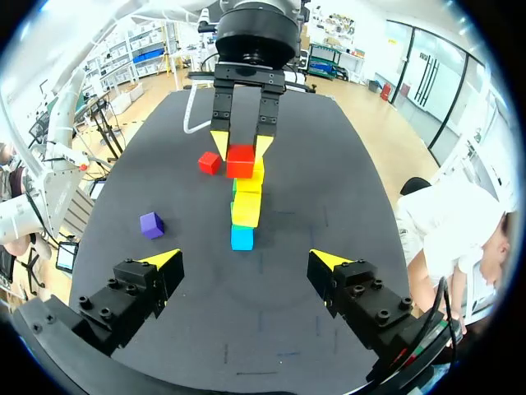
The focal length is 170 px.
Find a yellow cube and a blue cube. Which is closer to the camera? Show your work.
Yellow cube: pixel (247, 203), depth ≈ 19.7 cm
Blue cube: pixel (242, 236), depth ≈ 23.4 cm
Depths: 19.7 < 23.4
Closer: yellow cube
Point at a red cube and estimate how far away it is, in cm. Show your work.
Pixel: (240, 156)
Endpoints: (240, 145), (240, 178)
Size in the image = 178 − 145 = 33 px
Physical size ≈ 3.9 cm
Distance from the camera = focal length × physical size / size in the image = 170 × 3.9 / 33 = 20.1 cm
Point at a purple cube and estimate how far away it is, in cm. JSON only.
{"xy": [152, 228], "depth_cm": 23.2}
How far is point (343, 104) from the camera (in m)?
2.26
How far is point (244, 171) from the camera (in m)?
0.20
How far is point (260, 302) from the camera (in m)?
0.21
